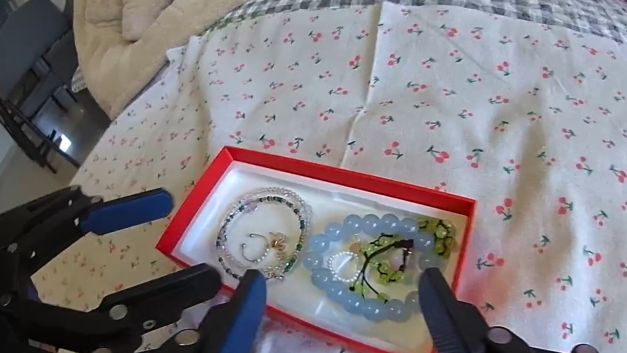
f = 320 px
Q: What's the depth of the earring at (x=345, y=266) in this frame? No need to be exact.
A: 17 cm
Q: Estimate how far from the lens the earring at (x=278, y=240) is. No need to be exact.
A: 19 cm
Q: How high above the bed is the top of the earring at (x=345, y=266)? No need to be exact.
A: 3 cm
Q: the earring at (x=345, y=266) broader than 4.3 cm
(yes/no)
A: no
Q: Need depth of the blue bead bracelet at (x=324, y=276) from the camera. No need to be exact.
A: 17 cm
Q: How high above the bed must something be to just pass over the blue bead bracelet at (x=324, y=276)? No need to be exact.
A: 4 cm
